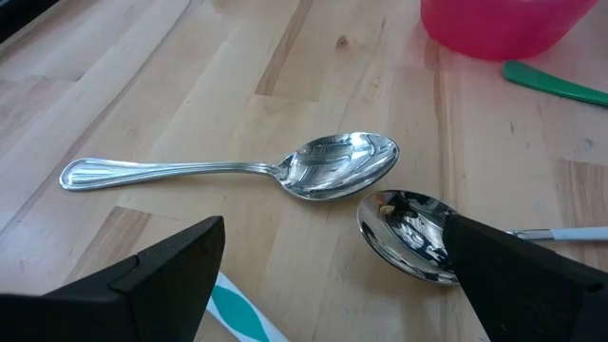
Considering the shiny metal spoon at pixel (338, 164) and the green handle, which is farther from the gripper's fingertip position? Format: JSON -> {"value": "green handle"}
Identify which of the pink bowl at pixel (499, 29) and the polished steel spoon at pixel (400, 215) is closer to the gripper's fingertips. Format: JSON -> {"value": "polished steel spoon"}
